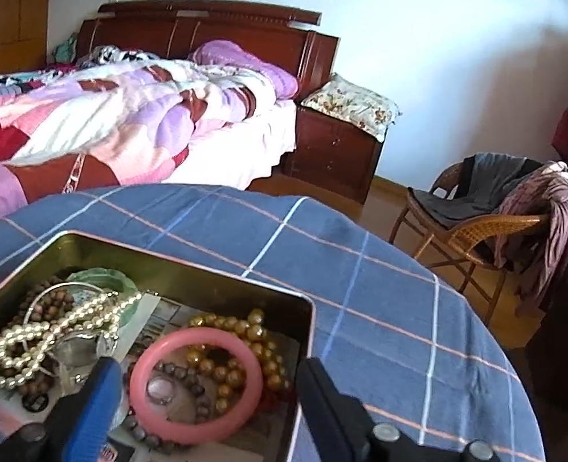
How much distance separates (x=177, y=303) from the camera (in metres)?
0.25

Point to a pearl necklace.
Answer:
(56, 337)

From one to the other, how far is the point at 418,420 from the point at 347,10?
2.32 metres

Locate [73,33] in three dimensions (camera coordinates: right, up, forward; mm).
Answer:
(-1678, 1822, 2297)

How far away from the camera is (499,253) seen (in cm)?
92.7

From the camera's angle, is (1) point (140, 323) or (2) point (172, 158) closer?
(1) point (140, 323)

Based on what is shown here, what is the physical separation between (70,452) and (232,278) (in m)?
0.17

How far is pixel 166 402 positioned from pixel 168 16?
2.58 m

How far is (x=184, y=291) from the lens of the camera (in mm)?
242

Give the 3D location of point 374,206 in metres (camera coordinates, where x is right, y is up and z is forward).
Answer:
(0.551, 0.154, 2.082)

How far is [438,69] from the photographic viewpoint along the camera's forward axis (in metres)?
1.91

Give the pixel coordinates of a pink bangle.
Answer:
[196, 428]

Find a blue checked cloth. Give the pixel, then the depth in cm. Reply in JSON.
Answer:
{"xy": [387, 331], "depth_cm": 28.0}

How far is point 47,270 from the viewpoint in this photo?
8.37 inches

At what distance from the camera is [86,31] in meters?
2.18

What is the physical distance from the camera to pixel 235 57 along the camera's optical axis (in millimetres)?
1808

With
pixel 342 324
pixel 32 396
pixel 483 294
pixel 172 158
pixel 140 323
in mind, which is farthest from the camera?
pixel 483 294

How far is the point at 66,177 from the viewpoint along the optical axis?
0.51 m

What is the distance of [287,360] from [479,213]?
3.694ft

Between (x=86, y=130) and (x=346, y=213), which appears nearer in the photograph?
(x=86, y=130)

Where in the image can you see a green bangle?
(102, 280)

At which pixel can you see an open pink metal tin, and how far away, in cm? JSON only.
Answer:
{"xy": [125, 257], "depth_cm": 23.2}

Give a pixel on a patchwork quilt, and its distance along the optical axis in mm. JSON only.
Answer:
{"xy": [79, 132], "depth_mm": 676}
